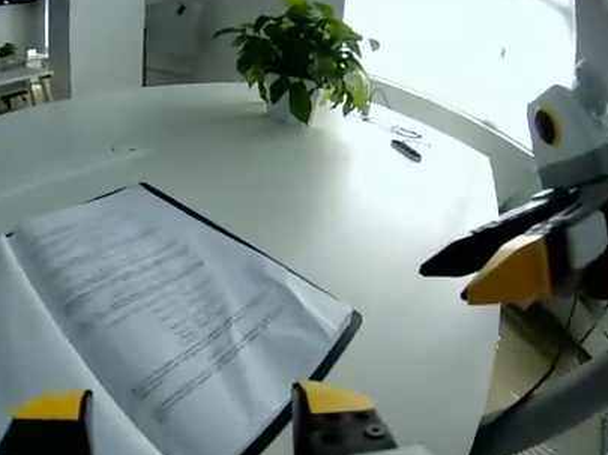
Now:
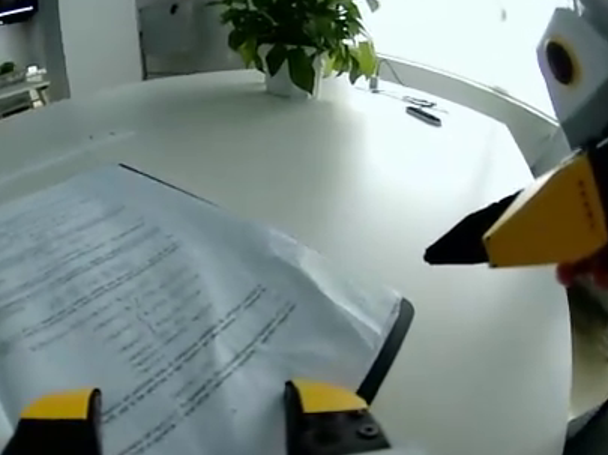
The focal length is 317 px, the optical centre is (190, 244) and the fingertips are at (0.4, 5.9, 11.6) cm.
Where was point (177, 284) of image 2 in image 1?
[206, 288]
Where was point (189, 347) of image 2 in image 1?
[215, 330]
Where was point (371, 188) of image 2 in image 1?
[354, 214]
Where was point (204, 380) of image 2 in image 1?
[227, 350]
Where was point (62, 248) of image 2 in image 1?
[115, 255]
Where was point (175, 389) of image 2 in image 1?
[208, 355]
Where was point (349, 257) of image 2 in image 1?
[322, 276]
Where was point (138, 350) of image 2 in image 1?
[181, 329]
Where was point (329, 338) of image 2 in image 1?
[303, 328]
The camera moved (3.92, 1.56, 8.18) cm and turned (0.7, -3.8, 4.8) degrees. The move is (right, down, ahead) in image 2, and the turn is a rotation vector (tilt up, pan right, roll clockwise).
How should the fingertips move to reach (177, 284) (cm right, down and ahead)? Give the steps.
Same point in image 1: (206, 288)
Lens distortion: small
Corrected for the turn = (206, 288) rotated by (-0.7, 3.8, -4.8) degrees = (231, 290)
Disparity in x = 231 - 177 = 54 px
Pixels from centre = 231 - 190 = 41 px
Depth = (focal length * move right - pixels from centre * move ahead) / disparity = (317 * 3.92 - 41 * 8.18) / 54 = (1242.64 - 335.38) / 54 = 907.26 / 54 = 16.8 cm
Right of the camera = (x - centre x) * depth / focal length = (177 - 190) * 16.8 / 317 = -0.7 cm
Down from the camera = (y - centre y) * depth / focal length = (284 - 244) * 16.8 / 317 = 2.1 cm
From the fingertips = (right, down, depth) - fingertips = (-0.7, 2.1, 16.8) - (0.4, 5.9, 11.6) = (-1.1, -3.8, 5.2) cm
Between the fingers? no
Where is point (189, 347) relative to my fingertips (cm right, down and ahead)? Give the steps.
Same point in image 1: (215, 330)
Lens distortion: small
Corrected for the turn = (215, 330) rotated by (-0.7, 3.8, -4.8) degrees = (244, 332)
Disparity in x = 244 - 189 = 55 px
Pixels from centre = 244 - 190 = 54 px
Depth = (focal length * move right - pixels from centre * move ahead) / disparity = (317 * 3.92 - 54 * 8.18) / 55 = (1242.64 - 441.72) / 55 = 800.92 / 55 = 14.6 cm
Right of the camera ≈ 0.0 cm
Down from the camera ≈ 4.9 cm
From the fingertips = (right, down, depth) - fingertips = (0.0, 4.9, 14.6) - (0.4, 5.9, 11.6) = (-0.4, -1.0, 3.0) cm
Between the fingers? no
